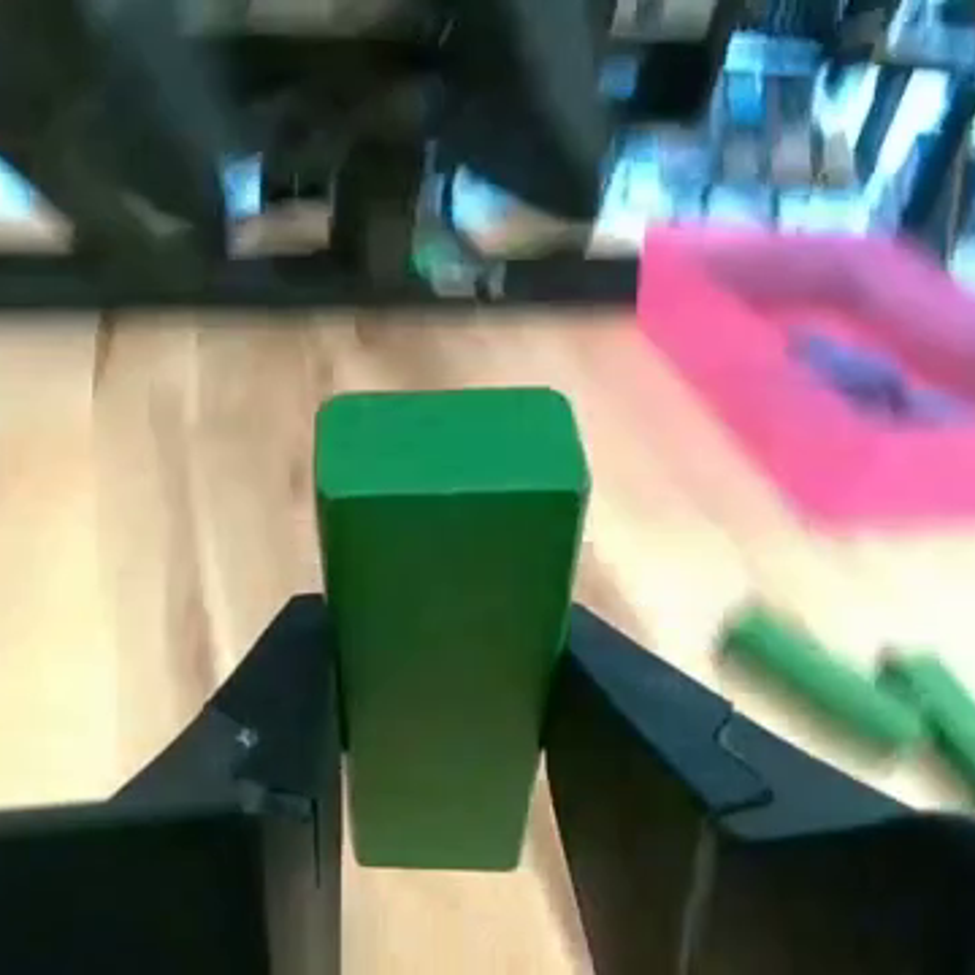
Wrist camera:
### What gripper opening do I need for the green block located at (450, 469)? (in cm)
Close to 2.2 cm.

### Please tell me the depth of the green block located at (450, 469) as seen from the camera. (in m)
The depth is 0.075 m.

